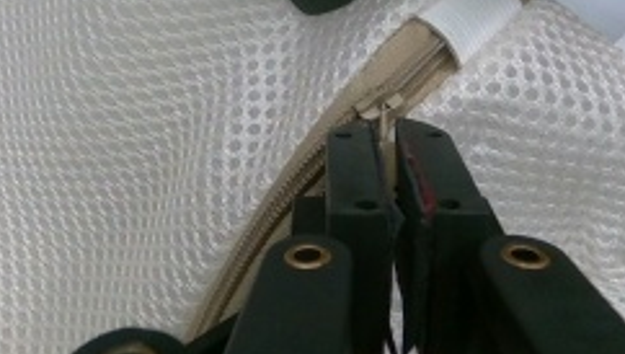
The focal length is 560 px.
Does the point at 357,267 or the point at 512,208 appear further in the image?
the point at 512,208

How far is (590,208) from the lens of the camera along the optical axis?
15.7cm

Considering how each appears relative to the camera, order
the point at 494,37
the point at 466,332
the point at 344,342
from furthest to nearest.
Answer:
the point at 494,37, the point at 466,332, the point at 344,342

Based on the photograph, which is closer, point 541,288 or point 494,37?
point 541,288

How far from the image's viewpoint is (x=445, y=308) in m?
0.08

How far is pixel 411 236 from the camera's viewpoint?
0.274 feet

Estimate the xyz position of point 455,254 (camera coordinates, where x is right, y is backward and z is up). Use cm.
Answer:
(2.0, -7.8, -1.1)

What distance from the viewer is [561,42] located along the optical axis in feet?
0.48

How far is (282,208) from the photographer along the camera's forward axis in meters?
0.14

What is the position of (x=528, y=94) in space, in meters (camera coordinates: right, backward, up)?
(0.056, -0.142, 0.021)

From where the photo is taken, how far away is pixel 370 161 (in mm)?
95

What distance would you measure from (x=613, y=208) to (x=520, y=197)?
0.03 metres

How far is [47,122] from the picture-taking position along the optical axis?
194 millimetres

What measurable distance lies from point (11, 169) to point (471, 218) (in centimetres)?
17.3

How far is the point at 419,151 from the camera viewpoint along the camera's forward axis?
0.10m

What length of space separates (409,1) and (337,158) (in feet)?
0.22

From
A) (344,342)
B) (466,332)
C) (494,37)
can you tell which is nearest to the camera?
(344,342)

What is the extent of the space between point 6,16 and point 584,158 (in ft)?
0.63

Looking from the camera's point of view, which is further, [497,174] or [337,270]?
[497,174]

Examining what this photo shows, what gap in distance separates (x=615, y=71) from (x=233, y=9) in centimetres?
11.0

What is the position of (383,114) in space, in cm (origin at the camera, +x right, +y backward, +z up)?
(1.9, -14.5, 1.6)

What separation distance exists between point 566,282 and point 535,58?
0.09 meters

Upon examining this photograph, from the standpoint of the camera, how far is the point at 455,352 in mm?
81
